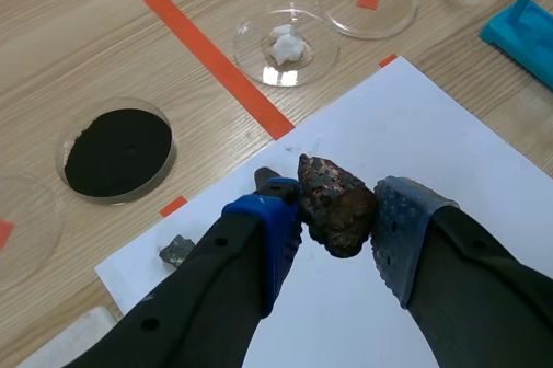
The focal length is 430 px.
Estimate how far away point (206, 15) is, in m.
0.40
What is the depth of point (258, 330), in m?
0.27
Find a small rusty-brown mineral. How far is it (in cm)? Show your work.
Location: (336, 205)
Opposite edges: (300, 188), (369, 231)
Span in the image = √((369 - 300)² + (231 - 188)²) = 81 px
True span ≈ 2.7 cm
Depth = focal length · true span / span in the image = 430 · 2.7 / 81 = 14.3 cm
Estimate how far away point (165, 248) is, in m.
0.28
